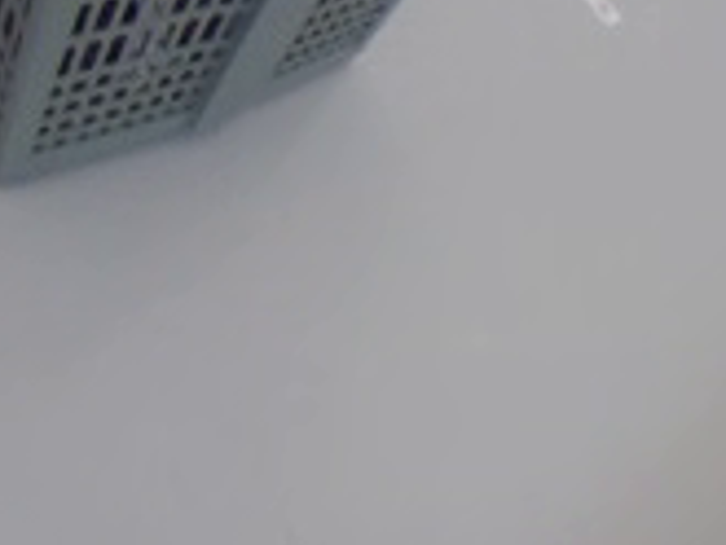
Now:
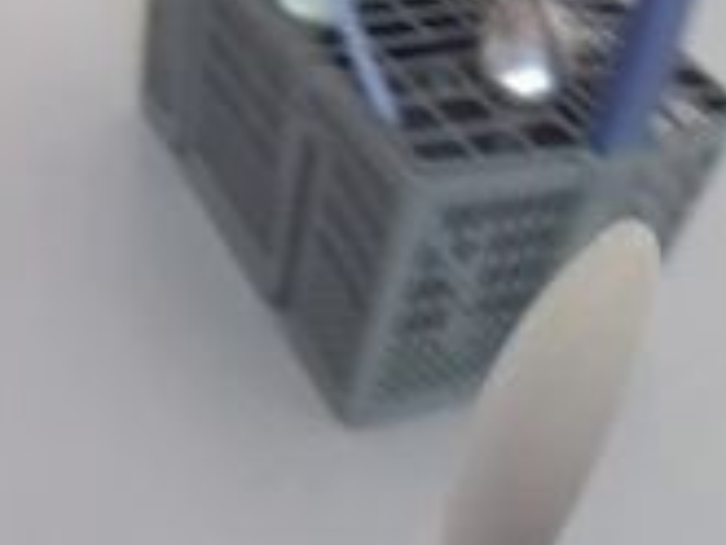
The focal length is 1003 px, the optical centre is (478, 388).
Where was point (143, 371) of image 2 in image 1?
out of view
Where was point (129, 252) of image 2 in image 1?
out of view
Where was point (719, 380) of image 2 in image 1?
[461, 140]
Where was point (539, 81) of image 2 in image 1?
out of view
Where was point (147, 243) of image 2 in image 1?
out of view
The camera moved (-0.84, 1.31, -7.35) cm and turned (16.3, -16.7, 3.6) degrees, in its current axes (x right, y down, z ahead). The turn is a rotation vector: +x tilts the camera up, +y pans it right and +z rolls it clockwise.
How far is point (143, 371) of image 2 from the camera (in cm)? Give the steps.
In image 1: out of view, so can't triangulate
Depth ~ 34.6 cm
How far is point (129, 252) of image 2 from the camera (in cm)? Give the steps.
In image 1: out of view, so can't triangulate
Depth ~ 37.9 cm
